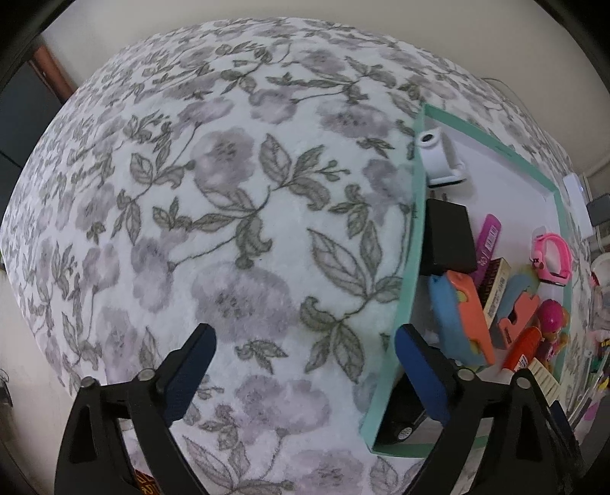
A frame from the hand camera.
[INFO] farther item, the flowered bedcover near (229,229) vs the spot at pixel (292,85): spot at pixel (292,85)
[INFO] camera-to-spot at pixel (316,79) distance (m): 0.208
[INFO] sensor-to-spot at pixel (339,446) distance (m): 0.134
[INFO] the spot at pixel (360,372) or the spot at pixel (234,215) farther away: spot at pixel (234,215)
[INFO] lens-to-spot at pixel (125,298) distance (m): 0.157
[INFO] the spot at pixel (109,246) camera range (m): 0.167
